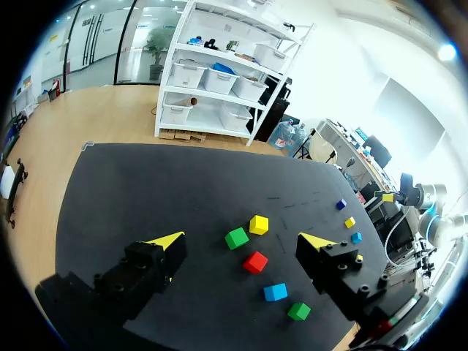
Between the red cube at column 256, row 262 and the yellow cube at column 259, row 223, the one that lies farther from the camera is the yellow cube.
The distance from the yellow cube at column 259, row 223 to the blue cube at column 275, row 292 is 147 mm.
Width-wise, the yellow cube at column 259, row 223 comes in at 39 mm.
